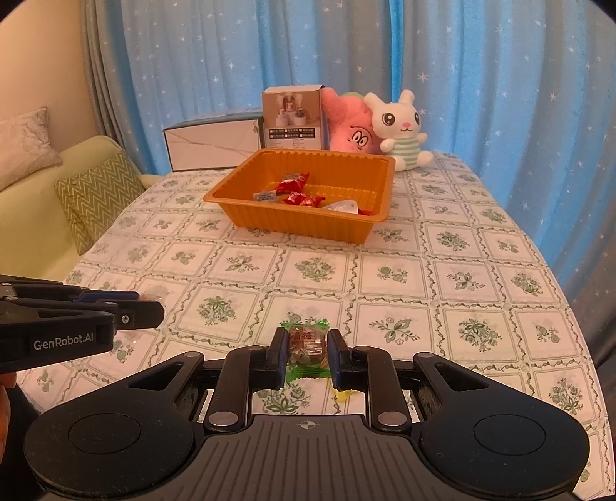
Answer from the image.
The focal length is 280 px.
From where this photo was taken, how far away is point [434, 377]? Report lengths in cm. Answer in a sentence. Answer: Seen from the camera, point [434, 377] lies at a depth of 7.3 cm.
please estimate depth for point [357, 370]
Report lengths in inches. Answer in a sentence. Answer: Along the camera's viewing axis, point [357, 370] is 3.6 in out.
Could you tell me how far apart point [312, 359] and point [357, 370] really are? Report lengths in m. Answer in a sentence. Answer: The actual distance between point [312, 359] and point [357, 370] is close to 0.037 m.
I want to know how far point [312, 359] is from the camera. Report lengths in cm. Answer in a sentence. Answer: Point [312, 359] is at a depth of 12.6 cm.
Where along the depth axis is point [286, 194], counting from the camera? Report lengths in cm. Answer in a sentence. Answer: The estimated depth of point [286, 194] from the camera is 51.8 cm.
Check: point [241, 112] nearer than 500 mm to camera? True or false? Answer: false
